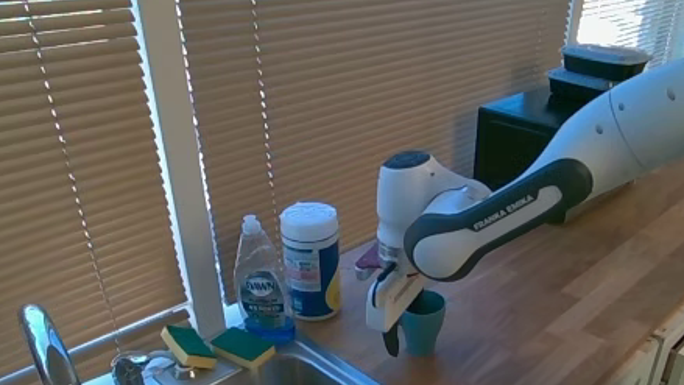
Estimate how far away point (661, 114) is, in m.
0.68
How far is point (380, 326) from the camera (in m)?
0.97
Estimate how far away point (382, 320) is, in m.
0.96
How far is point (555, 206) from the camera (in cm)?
74.7
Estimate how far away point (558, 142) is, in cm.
75.0
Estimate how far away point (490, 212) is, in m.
0.77
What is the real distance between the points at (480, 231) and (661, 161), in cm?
21.9
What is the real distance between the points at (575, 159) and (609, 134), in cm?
4.6
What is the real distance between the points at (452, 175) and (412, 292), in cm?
22.0
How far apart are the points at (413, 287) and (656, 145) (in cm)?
43.8
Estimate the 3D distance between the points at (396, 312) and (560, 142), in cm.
37.0
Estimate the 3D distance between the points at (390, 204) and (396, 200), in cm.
1.4
